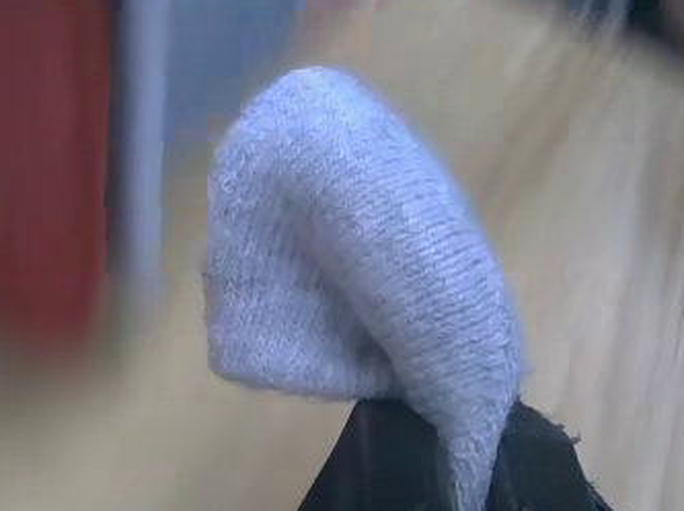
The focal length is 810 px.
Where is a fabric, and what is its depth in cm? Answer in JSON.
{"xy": [352, 273], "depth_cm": 7.6}
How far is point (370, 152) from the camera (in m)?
0.077
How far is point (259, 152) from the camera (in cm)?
8.0
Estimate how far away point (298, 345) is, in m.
0.086
